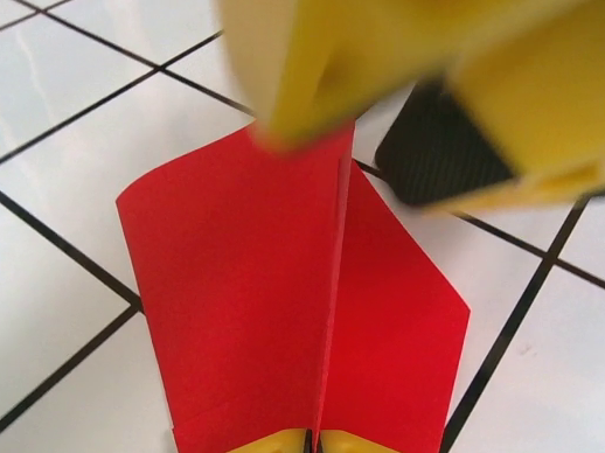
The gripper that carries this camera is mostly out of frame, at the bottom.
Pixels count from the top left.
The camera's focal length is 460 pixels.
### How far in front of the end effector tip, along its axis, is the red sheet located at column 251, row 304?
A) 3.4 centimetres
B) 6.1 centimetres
B

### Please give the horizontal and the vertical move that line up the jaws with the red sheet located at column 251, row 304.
left by 2.0 centimetres, up by 0.0 centimetres

